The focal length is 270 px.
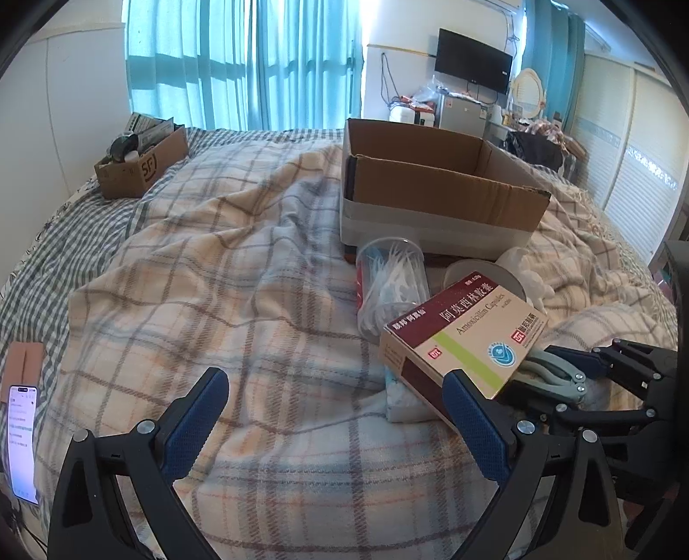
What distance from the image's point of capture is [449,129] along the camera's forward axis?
1.689m

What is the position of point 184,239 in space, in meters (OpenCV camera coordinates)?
(-0.162, -0.043, 0.235)

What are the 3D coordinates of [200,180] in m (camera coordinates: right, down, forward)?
(-0.220, -0.157, 0.351)

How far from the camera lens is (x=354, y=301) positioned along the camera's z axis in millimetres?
237

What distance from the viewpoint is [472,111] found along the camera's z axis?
159.0 cm

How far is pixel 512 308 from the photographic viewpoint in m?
0.156

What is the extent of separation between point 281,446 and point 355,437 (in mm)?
50

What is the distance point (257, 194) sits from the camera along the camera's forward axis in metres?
0.332

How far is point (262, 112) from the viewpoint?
74.91 inches

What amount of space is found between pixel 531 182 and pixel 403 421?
11.30 inches

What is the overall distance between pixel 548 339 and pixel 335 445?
0.645 feet

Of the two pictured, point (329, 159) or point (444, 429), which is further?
point (329, 159)

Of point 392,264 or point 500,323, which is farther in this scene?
point 392,264

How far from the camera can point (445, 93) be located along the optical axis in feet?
5.171

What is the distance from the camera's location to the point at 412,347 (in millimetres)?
135

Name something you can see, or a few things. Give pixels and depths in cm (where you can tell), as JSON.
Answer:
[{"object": "small SF cardboard box", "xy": [141, 161], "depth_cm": 38.1}, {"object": "lit phone", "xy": [22, 441]}]

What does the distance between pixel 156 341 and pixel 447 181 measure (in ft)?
0.877

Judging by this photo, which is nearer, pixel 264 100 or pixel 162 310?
pixel 162 310
